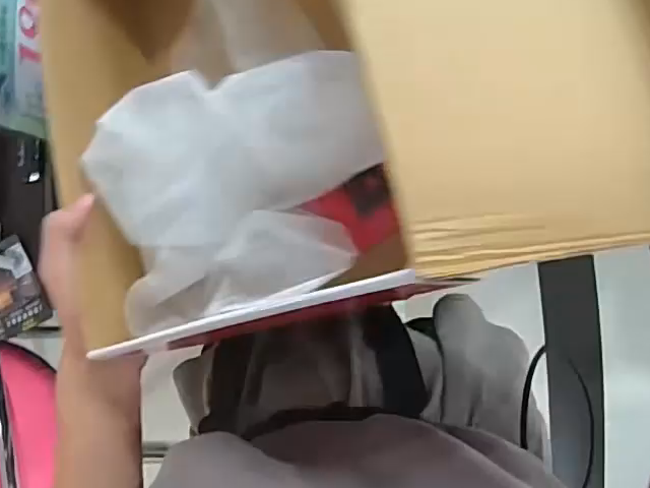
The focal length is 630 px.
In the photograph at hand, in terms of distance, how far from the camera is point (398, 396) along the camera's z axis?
455 mm

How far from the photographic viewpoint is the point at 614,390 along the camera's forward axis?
1529mm

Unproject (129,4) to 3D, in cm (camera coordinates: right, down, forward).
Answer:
(-14.5, -19.4, 45.2)

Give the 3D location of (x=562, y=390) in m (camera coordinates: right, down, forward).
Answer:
(0.639, 0.360, 1.546)

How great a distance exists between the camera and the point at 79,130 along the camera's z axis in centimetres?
38.9

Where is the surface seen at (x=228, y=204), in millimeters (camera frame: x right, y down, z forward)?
(-57, -24, 373)

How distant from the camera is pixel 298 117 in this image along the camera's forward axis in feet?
1.14

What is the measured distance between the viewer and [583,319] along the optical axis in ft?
5.01

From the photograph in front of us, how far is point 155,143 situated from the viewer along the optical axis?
14.21 inches

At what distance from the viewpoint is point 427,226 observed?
0.26m

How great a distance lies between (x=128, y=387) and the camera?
0.39m

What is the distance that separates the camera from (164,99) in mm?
342
